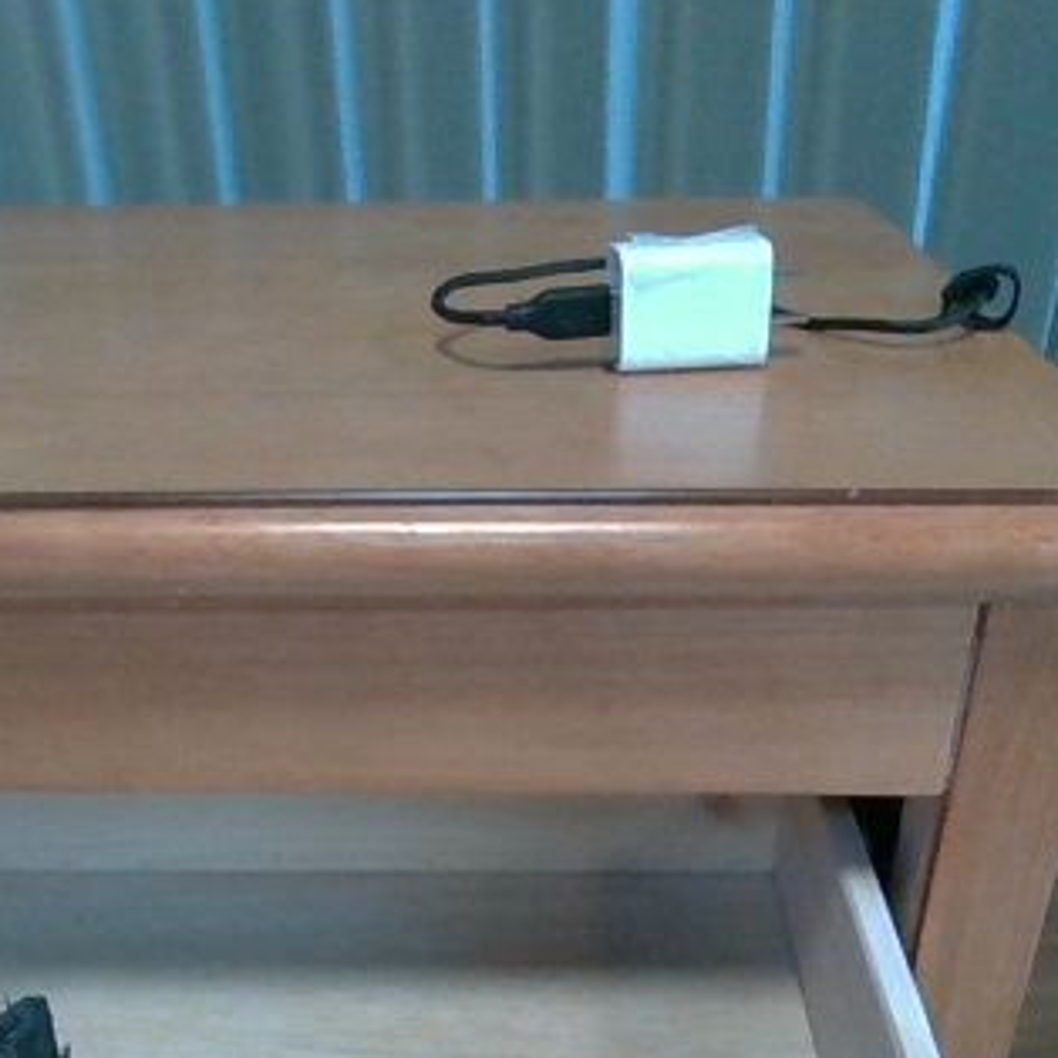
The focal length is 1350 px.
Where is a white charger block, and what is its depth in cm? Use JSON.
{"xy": [695, 294], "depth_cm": 39.6}
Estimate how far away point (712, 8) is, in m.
1.238
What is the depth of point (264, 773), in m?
0.371
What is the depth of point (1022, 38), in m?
1.236
